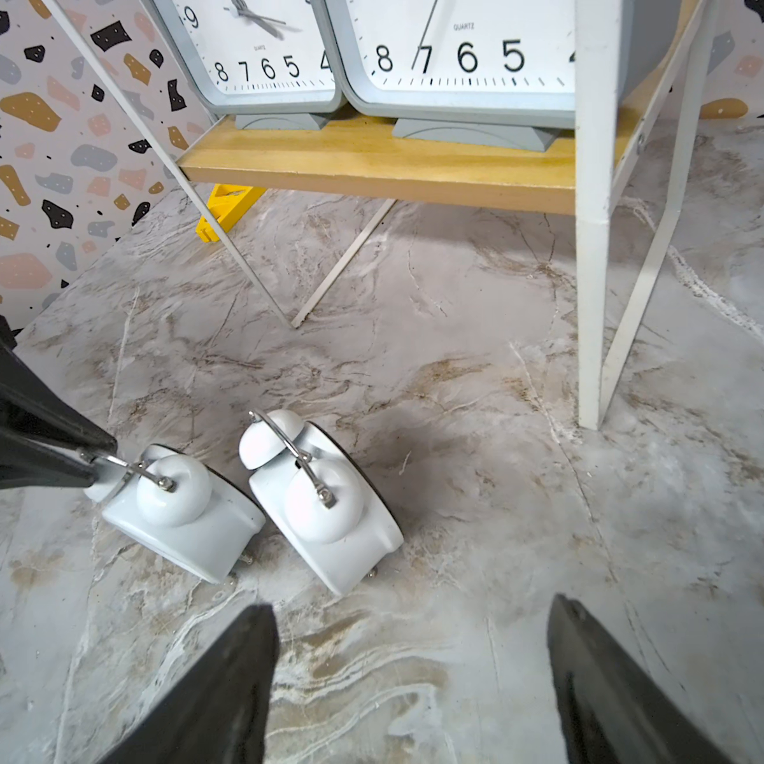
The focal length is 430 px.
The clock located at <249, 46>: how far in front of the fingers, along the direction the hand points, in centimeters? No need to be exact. 25 centimeters along the approach axis.
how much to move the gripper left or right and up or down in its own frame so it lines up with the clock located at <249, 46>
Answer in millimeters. It's 101 millimeters left and 141 millimeters up in the gripper's frame.
